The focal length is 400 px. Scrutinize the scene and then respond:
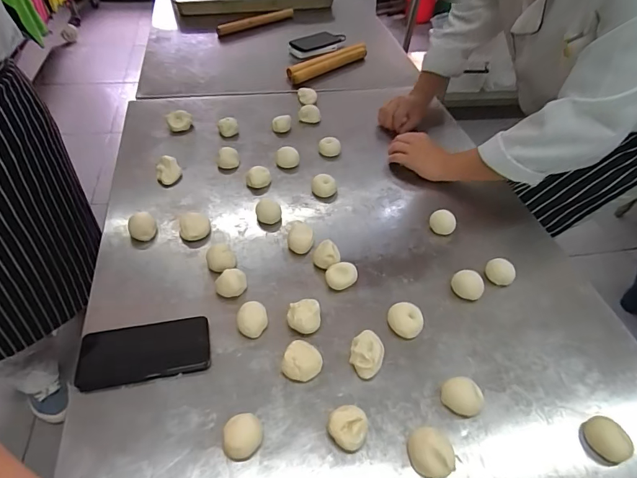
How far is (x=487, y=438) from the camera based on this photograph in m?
0.50

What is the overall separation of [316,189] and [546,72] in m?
0.48

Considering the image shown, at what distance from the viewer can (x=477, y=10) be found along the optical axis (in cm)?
89.6

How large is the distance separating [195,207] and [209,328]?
0.901 feet

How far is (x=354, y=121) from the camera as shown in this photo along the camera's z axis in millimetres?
1142

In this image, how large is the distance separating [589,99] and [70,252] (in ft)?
3.71

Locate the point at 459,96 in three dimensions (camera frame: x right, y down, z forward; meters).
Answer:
(0.769, -0.779, 2.222)

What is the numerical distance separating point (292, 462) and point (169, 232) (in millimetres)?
420

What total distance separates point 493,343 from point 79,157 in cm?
185.8

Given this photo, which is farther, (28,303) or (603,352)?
(28,303)

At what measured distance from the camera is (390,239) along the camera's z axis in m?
0.74

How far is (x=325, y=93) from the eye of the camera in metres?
1.10

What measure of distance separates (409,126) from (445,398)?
0.64m

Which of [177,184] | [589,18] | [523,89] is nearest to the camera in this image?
[589,18]

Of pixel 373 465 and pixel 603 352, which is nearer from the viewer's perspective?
pixel 373 465

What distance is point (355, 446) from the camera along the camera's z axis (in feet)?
1.54

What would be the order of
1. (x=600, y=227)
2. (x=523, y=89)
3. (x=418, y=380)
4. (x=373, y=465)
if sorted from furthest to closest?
(x=600, y=227), (x=523, y=89), (x=418, y=380), (x=373, y=465)

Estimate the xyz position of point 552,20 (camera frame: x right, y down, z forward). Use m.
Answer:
(0.398, -0.372, 0.697)

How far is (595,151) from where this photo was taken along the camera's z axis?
64.3 cm

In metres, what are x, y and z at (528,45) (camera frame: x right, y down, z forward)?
(0.395, -0.365, 0.771)

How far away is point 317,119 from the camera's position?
37.30 inches

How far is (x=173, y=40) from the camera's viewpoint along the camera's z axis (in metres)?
1.18

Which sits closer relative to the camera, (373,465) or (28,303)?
(373,465)
